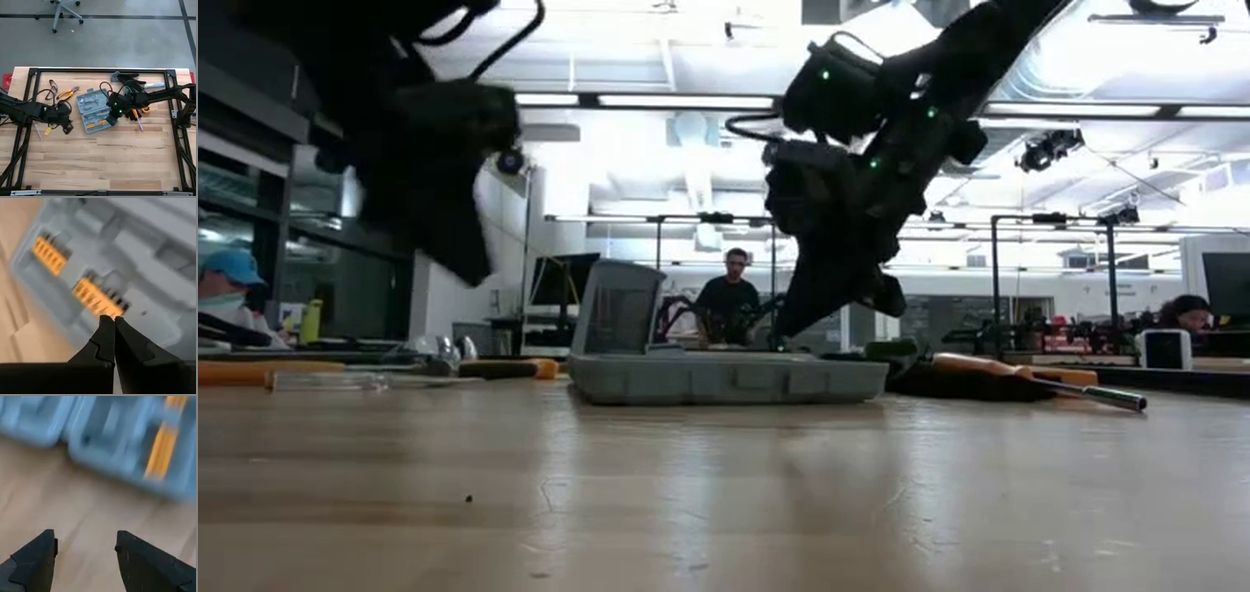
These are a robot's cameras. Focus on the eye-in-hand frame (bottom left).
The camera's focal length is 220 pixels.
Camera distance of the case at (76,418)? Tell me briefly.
Looks like 0.190 meters.

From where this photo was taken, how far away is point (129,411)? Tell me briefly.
0.209 meters or so.

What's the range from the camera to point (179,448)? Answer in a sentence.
Point (179,448) sits about 0.229 meters away.

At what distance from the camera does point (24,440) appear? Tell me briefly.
0.188 meters from the camera.

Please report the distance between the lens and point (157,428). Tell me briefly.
Estimated at 0.211 meters.

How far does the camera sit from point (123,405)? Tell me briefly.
0.209 meters, roughly.

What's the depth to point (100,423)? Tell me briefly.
0.204 meters or so.

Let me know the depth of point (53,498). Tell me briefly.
About 0.184 meters from the camera.

